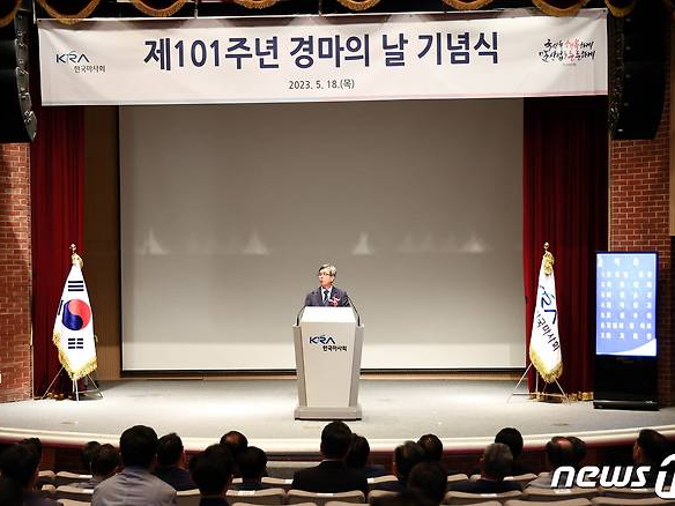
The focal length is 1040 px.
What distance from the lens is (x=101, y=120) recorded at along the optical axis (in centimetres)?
1137

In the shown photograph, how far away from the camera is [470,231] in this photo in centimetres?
1124

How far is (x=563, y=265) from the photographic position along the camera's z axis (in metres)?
10.3

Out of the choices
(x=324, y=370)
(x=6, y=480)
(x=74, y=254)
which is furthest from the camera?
(x=74, y=254)

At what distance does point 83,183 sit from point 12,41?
99.4 inches

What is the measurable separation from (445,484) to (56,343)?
6866mm

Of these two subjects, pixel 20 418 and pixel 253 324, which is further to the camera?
pixel 253 324

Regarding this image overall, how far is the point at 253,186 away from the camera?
37.2ft

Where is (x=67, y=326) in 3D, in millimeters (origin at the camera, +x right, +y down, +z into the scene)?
(-2605, 708, 10003)

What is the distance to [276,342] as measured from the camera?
11.4 metres

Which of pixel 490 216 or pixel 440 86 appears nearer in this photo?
pixel 440 86

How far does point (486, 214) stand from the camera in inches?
442

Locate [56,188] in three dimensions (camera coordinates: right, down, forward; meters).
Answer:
(-2.82, -0.64, 10.38)

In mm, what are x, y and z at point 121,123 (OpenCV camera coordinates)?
(-2356, -1421, 11334)

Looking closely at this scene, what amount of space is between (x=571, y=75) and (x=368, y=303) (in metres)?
3.80

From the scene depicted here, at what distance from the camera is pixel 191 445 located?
749 cm

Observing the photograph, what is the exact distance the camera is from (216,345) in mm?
11381

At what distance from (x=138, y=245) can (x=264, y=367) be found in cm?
193

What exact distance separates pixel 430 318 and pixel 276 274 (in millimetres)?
1741

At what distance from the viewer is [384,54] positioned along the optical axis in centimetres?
859

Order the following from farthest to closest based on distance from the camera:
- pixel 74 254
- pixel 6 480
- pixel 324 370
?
1. pixel 74 254
2. pixel 324 370
3. pixel 6 480

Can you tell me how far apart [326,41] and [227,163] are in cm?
307
